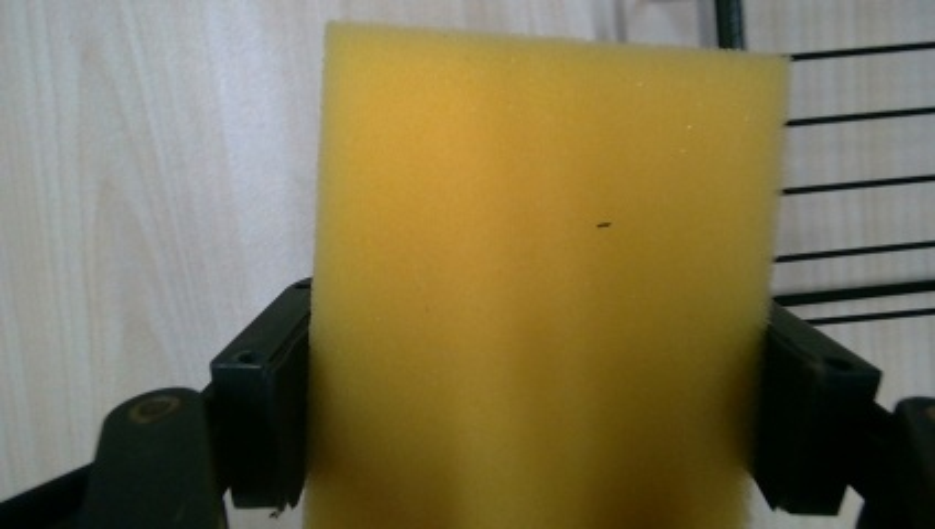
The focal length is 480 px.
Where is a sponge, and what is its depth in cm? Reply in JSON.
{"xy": [545, 287], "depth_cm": 6.0}
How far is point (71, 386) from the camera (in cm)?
15.6
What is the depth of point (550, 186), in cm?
5.9
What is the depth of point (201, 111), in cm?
15.3
